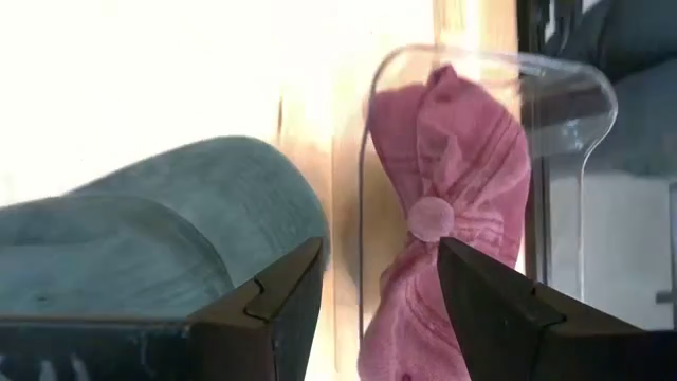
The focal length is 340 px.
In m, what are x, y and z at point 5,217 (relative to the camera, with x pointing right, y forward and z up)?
(-0.185, 0.186, -0.013)

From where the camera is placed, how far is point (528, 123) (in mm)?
347

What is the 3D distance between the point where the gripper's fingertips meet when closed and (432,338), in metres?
0.07

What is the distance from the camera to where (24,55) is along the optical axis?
0.724 ft

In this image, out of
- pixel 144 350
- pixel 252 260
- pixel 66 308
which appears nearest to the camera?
pixel 144 350

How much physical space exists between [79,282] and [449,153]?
185 mm

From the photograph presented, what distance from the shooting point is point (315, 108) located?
281 millimetres

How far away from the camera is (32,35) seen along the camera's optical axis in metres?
0.22

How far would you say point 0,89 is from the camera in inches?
8.53

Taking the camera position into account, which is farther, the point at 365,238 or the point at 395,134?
the point at 365,238

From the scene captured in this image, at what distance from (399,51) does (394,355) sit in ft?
0.83

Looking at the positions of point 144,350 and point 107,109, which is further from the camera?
point 107,109

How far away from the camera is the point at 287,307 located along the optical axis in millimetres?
70

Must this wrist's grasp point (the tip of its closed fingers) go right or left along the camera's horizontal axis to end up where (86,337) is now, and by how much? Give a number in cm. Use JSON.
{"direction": "left", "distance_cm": 3.6}

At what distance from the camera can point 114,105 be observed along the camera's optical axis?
0.774ft

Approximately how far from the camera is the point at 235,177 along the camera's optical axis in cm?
23.3

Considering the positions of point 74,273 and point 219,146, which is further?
point 219,146

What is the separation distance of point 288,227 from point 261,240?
20mm

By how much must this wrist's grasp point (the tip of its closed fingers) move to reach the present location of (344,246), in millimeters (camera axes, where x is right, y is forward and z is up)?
(-8, 177, -24)

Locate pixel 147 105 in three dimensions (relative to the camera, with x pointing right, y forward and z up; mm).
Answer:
(-139, 242, 63)

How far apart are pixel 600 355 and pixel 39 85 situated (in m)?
0.31

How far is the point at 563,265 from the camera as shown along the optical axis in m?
0.36

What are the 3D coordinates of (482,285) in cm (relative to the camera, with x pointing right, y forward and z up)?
(3.0, 7.3, -2.0)

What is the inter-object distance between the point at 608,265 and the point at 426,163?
1872mm

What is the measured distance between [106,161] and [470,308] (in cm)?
25.2

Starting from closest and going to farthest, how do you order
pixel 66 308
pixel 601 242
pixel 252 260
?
pixel 66 308
pixel 252 260
pixel 601 242

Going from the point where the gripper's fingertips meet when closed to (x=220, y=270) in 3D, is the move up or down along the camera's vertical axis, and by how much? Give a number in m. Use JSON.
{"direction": "down", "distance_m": 0.027}
